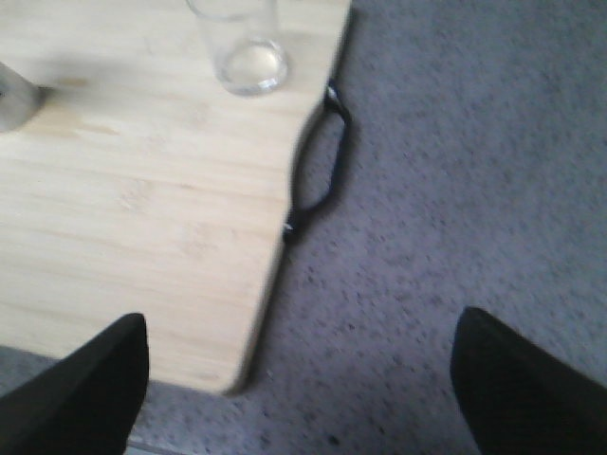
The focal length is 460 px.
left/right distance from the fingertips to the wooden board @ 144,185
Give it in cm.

8.7cm to the left.

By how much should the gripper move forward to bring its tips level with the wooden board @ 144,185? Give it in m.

Approx. 0.148m.

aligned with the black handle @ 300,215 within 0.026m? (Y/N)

Y.

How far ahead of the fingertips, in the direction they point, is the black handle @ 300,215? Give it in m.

Approx. 0.130m.

